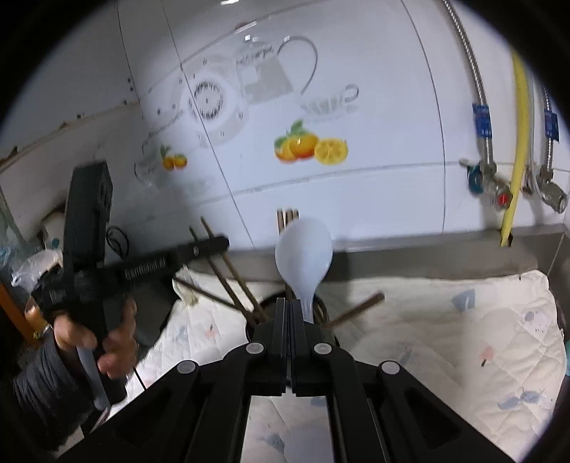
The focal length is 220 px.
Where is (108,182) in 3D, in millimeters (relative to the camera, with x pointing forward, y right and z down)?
(151, -170, -60)

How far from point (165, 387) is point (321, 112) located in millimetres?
294

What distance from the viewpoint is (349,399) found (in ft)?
0.165

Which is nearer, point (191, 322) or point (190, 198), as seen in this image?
point (190, 198)

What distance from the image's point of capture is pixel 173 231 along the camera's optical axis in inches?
18.04

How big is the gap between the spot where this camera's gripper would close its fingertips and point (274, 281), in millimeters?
277

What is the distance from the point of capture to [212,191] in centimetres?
35.9

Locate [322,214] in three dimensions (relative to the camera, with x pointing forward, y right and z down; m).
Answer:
(0.326, 0.055, -0.047)

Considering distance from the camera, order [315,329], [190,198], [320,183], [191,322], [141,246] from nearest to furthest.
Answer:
[315,329] → [320,183] → [190,198] → [191,322] → [141,246]

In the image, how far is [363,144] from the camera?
0.245 meters

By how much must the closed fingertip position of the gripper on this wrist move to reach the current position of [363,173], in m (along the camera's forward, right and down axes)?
(0.140, 0.102, -0.133)

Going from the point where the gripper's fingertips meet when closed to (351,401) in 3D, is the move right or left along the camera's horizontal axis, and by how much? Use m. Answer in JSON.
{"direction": "right", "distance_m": 0.018}

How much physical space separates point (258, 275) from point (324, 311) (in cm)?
19.0

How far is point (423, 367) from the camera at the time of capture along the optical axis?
22.4 cm

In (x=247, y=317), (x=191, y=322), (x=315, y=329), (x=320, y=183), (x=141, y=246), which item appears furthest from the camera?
(x=141, y=246)

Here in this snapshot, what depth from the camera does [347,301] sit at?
1.167 ft

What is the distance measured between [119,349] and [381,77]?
0.391 m

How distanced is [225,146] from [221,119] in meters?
0.045

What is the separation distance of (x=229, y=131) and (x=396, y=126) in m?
0.230

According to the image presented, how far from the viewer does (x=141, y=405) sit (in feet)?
0.137

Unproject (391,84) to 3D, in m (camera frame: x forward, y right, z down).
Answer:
(0.186, 0.125, -0.192)

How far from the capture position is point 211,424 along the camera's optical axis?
4.1cm

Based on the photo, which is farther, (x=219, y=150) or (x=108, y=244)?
(x=108, y=244)

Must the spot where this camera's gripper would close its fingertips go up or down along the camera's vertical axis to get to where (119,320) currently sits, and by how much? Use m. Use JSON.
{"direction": "down", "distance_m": 0.028}

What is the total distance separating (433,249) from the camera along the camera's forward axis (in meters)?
0.271

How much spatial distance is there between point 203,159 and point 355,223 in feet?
0.872

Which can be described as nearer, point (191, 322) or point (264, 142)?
point (264, 142)
